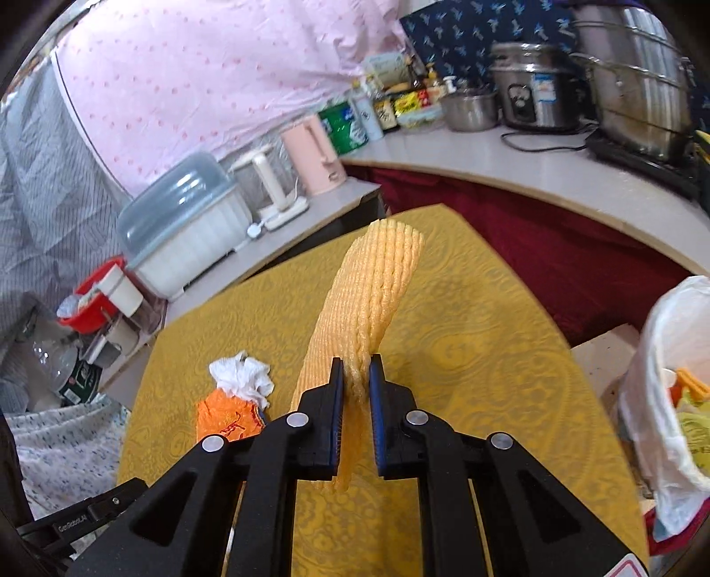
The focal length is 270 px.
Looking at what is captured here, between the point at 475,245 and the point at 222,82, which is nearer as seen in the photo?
the point at 475,245

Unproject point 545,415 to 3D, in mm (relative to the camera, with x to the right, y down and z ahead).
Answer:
(155, 97, 172)

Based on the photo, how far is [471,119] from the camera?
2.009ft

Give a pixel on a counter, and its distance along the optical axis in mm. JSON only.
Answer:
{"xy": [510, 155], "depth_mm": 455}

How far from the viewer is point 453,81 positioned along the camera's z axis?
79.6cm

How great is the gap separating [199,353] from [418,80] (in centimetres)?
115.2

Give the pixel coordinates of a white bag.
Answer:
(666, 355)

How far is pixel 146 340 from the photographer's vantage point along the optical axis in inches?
23.28

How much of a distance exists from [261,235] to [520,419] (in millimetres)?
760

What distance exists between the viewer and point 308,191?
823 millimetres

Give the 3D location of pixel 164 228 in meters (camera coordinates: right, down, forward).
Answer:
(-0.517, -0.187, 0.590)

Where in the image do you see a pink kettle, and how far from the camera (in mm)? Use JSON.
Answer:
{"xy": [315, 155], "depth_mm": 731}

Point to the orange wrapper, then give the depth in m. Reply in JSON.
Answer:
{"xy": [226, 417], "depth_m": 0.262}

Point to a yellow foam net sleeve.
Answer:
(372, 292)

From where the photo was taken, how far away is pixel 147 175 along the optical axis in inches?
24.71

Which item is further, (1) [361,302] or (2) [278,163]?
(2) [278,163]

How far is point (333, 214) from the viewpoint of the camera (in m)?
0.675

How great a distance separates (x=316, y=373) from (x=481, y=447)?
91mm

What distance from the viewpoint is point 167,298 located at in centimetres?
67.4

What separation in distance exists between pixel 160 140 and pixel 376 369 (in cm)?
96.3

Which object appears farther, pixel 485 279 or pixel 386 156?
pixel 386 156

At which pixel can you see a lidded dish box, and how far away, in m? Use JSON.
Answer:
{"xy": [182, 221], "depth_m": 0.584}

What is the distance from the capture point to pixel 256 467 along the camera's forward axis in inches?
2.13
